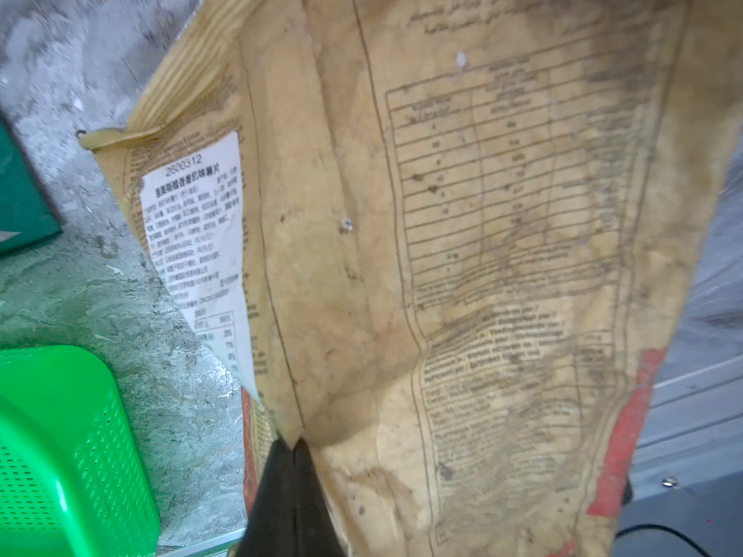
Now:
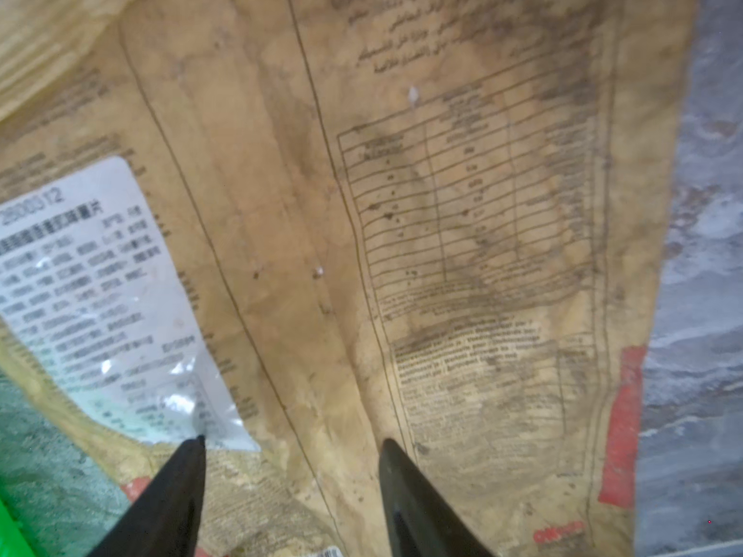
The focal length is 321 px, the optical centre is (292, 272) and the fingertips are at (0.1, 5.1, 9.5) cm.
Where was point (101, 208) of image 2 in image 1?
[218, 169]
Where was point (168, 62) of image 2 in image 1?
[257, 53]
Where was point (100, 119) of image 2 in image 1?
[231, 108]
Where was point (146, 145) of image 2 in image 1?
[247, 120]
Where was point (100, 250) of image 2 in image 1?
[210, 198]
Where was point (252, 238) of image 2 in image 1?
[285, 183]
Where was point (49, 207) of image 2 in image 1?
[192, 166]
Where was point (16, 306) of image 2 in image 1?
[156, 234]
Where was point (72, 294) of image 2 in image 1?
[186, 229]
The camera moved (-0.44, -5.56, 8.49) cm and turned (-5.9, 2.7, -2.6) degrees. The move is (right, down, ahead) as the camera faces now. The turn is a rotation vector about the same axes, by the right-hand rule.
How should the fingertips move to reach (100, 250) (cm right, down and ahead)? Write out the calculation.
Same point in image 1: (210, 198)
Lens distortion: small, but non-square pixels can throw off triangulation
Depth: about 8.8 cm
Right of the camera = (x - centre x) * depth / focal length = (100 - 292) * 8.8 / 321 = -5.3 cm
Down from the camera = (y - centre y) * depth / focal length = (250 - 272) * 8.8 / 321 = -0.6 cm
From the fingertips = (right, down, depth) - fingertips = (-5.3, -0.6, 8.8) - (0.1, 5.1, 9.5) = (-5.4, -5.7, -0.7) cm
Between the fingers? no
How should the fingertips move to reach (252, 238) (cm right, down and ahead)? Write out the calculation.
Same point in image 1: (285, 183)
Lens distortion: small, but non-square pixels can throw off triangulation
Depth: about 9.8 cm
Right of the camera = (x - centre x) * depth / focal length = (252 - 292) * 9.8 / 321 = -1.2 cm
Down from the camera = (y - centre y) * depth / focal length = (238 - 272) * 9.8 / 321 = -1.0 cm
From the fingertips = (right, down, depth) - fingertips = (-1.2, -1.0, 9.8) - (0.1, 5.1, 9.5) = (-1.3, -6.1, 0.3) cm
Between the fingers? no
